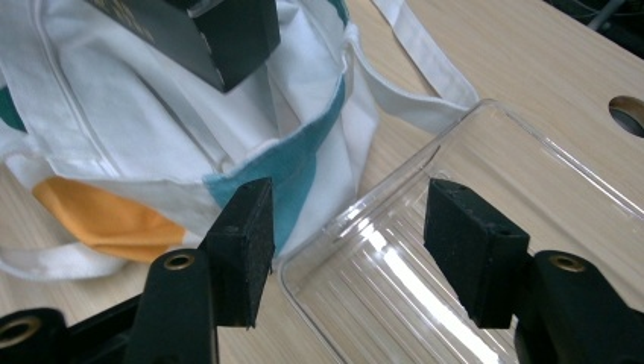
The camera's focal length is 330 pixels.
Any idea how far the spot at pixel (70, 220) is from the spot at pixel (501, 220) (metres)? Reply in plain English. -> Somewhere around 0.210 m.
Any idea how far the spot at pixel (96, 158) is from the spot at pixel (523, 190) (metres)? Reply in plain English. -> Somewhere around 0.295 m.
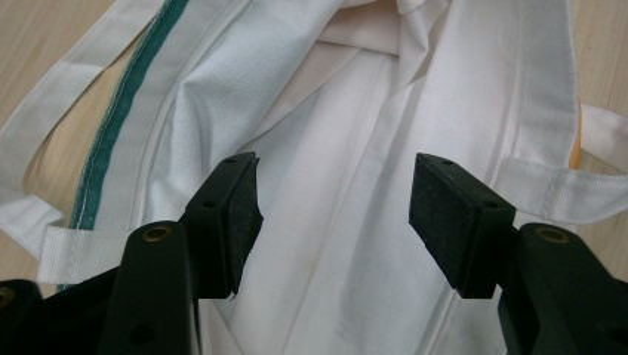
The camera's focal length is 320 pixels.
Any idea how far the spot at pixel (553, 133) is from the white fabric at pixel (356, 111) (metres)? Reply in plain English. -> Somewhere around 0.108 m.
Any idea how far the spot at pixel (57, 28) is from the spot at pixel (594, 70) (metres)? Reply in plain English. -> Somewhere around 0.395 m.
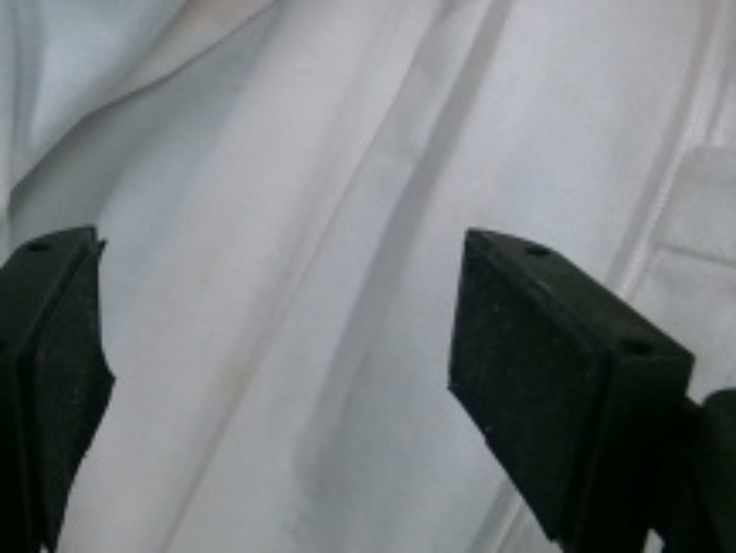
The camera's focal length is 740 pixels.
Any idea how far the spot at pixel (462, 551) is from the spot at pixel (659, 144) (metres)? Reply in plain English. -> Somewhere around 0.104 m.
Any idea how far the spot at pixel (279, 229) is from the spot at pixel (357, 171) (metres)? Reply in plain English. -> Somewhere around 0.028 m.
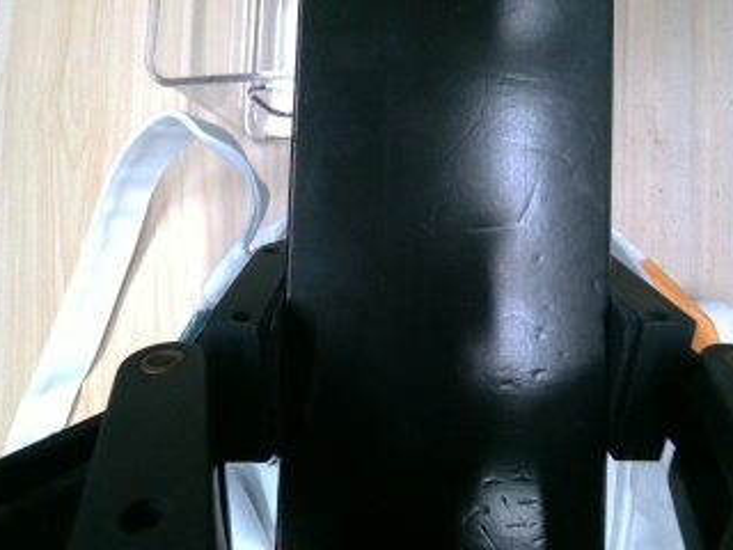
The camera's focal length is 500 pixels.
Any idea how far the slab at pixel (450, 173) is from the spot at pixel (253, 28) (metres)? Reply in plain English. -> Somewhere around 0.231 m.
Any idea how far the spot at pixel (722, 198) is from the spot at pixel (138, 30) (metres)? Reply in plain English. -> Somewhere around 0.315 m.
